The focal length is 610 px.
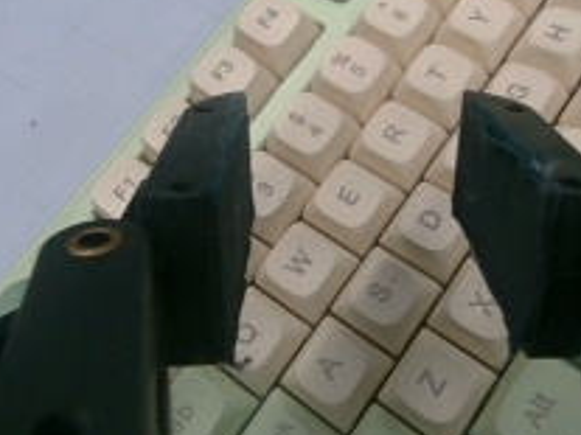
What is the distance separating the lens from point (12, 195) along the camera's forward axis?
21.0cm

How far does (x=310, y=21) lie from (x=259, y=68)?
0.020m

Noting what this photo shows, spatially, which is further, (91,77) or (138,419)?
(91,77)

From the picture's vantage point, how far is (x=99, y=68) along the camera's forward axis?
0.730 ft

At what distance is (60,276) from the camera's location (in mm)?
73

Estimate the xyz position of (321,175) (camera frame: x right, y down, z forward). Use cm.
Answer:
(0.8, -1.0, 14.5)

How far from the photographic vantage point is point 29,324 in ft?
0.215

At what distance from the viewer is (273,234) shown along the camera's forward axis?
0.141 m

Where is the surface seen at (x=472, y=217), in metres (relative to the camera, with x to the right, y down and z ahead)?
(0.031, 0.000, 0.101)

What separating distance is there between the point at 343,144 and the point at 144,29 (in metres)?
0.116

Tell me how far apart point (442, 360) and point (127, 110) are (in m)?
0.140

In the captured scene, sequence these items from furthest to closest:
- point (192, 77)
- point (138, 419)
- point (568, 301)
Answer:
point (192, 77) → point (568, 301) → point (138, 419)

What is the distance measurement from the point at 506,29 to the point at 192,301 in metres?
0.107

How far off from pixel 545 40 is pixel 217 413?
112mm

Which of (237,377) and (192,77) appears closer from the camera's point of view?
(237,377)

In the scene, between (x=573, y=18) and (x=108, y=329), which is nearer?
(x=108, y=329)

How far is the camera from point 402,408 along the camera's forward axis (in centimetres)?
12.1

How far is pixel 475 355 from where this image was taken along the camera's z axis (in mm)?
122

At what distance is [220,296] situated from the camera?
83 millimetres

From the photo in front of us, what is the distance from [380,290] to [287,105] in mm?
51

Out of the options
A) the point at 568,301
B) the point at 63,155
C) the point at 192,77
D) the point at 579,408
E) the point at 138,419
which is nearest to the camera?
the point at 138,419

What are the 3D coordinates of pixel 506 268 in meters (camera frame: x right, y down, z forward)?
(0.032, 0.007, 0.088)

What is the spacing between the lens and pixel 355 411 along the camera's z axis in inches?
4.88
